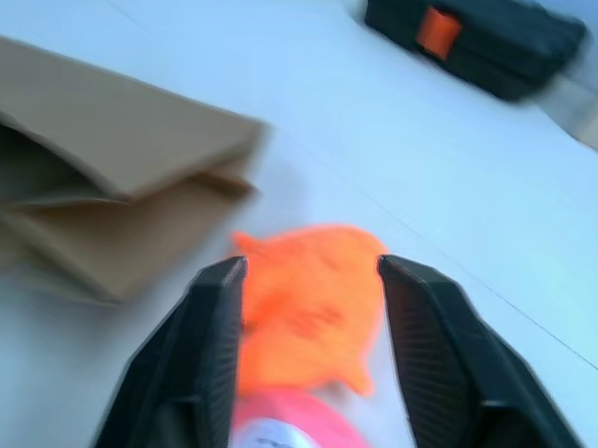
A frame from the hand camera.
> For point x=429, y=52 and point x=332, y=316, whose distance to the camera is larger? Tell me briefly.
Looks like point x=429, y=52.
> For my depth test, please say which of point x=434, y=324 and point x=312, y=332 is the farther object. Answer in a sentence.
Point x=312, y=332 lies farther out.
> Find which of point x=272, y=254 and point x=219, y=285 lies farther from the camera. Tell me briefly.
Probably point x=272, y=254.
